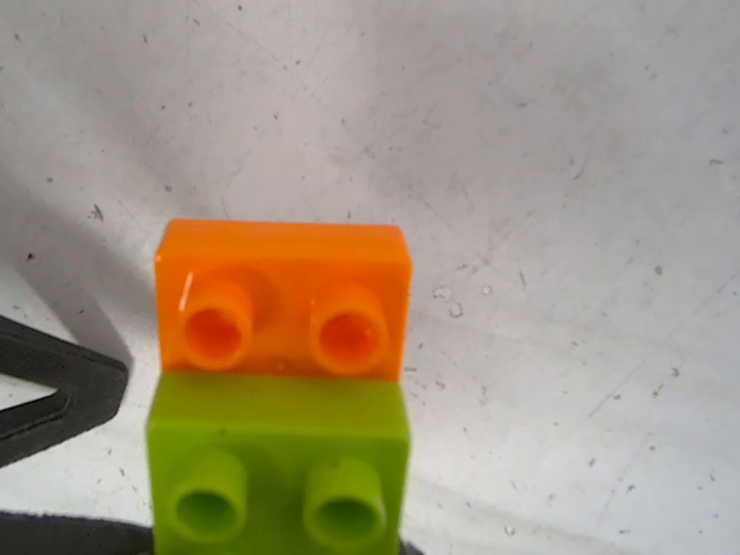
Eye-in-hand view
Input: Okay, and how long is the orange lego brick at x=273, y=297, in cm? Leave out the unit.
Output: 3.3
